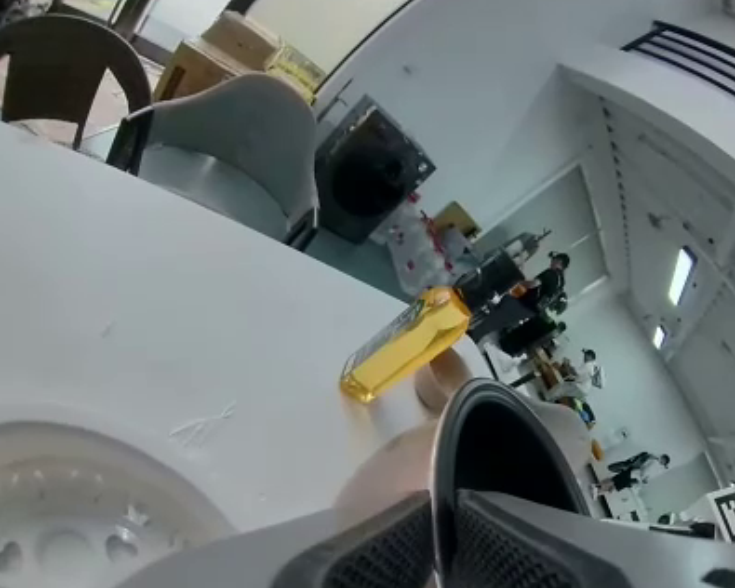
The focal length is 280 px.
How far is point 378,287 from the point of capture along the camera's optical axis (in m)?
2.510

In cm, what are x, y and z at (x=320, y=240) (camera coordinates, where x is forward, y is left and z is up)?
(229.9, 36.3, 41.2)

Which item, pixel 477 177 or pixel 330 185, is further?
pixel 477 177

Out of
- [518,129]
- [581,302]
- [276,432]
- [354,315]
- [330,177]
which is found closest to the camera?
[276,432]

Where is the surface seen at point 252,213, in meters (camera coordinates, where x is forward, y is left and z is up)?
(0.944, 0.375, 0.265)

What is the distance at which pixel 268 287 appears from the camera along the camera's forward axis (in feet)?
0.990

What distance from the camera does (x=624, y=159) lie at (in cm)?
268.2

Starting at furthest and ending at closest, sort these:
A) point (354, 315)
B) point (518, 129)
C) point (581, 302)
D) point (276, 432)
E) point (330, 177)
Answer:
point (581, 302) → point (518, 129) → point (330, 177) → point (354, 315) → point (276, 432)

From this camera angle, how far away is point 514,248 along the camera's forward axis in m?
4.044

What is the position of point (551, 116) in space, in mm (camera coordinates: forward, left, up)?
(2701, -1950, 2197)

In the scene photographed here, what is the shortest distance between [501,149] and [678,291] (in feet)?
9.626

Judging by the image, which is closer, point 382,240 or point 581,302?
point 382,240

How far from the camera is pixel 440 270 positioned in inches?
110.22

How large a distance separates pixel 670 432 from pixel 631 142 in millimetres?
5498

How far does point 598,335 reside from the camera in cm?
479.8

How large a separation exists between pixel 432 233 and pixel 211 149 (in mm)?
2583

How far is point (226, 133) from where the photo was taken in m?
0.813

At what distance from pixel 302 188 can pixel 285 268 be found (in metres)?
0.655

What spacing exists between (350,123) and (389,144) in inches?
13.80

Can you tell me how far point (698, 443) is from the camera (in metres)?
2.608

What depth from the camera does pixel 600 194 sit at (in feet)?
11.347

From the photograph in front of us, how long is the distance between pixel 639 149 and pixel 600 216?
5.813 ft

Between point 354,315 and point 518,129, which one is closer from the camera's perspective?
point 354,315
